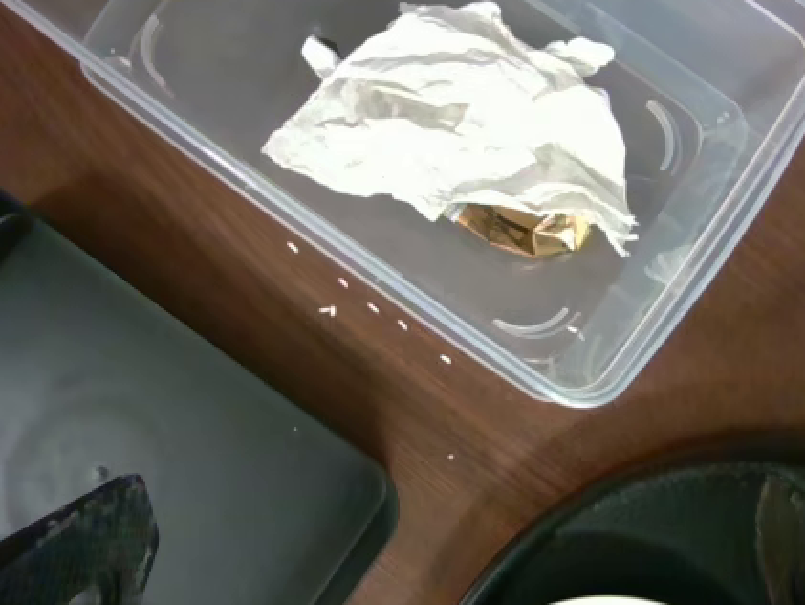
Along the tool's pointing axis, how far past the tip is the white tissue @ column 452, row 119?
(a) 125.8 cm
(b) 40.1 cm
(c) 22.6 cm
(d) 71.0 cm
(c) 22.6 cm
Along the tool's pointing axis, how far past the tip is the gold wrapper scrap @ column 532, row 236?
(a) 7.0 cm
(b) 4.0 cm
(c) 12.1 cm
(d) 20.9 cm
(d) 20.9 cm
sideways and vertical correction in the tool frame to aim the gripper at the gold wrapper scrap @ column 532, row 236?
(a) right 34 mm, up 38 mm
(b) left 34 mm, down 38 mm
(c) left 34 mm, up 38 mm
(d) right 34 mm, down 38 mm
(d) right 34 mm, down 38 mm
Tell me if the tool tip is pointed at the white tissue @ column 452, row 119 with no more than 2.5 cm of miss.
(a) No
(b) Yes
(b) Yes
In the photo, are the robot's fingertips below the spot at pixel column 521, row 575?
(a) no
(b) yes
(a) no
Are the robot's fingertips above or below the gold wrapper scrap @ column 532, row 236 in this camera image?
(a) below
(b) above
(a) below
